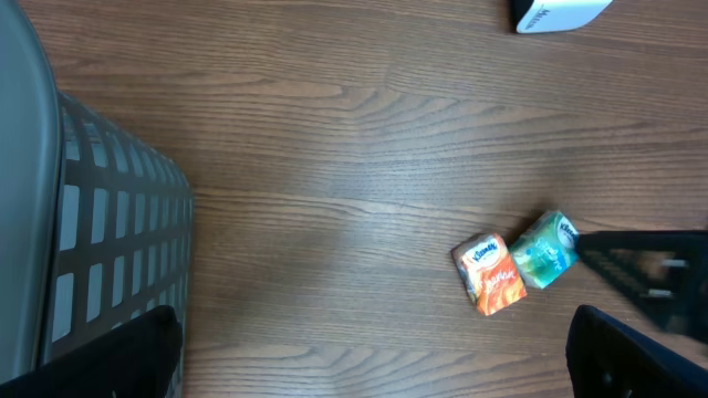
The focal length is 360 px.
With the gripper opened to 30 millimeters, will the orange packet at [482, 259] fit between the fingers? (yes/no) no
